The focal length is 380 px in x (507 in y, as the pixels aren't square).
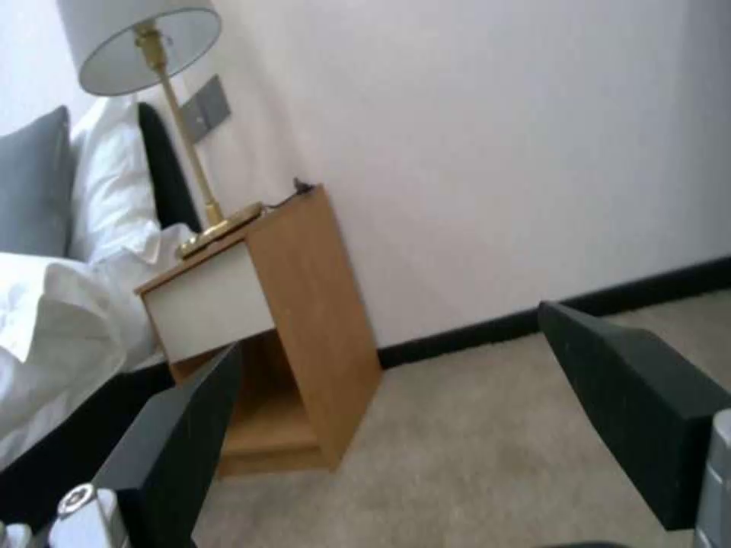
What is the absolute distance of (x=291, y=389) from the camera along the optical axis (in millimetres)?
1040

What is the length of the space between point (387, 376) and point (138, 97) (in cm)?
95.9

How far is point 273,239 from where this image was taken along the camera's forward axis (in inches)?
30.47

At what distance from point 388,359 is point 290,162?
48.3cm

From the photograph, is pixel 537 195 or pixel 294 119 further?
pixel 294 119

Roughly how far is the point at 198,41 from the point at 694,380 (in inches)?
40.81

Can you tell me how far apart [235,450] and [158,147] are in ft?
2.373

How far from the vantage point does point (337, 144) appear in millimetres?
938

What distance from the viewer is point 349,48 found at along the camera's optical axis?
0.862 metres

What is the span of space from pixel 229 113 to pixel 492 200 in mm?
731

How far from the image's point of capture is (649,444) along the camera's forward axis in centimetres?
8.4

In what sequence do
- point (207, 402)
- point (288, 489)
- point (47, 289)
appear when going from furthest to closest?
1. point (288, 489)
2. point (47, 289)
3. point (207, 402)

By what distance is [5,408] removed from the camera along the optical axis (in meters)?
0.664

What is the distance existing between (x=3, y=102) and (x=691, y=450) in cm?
179.3

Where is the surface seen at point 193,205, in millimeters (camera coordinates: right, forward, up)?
(-546, 1185, 151)

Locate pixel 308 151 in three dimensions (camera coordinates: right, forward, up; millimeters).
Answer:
(-149, 976, 231)

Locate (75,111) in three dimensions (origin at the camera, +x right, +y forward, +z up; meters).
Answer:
(-0.918, 1.170, 0.373)

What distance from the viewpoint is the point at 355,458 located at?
31.35 inches

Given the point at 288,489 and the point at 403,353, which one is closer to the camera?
the point at 288,489

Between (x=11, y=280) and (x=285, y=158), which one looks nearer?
(x=11, y=280)

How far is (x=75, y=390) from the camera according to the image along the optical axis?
76.2cm

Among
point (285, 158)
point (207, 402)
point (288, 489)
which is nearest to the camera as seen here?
point (207, 402)

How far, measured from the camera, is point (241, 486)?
2.965 ft
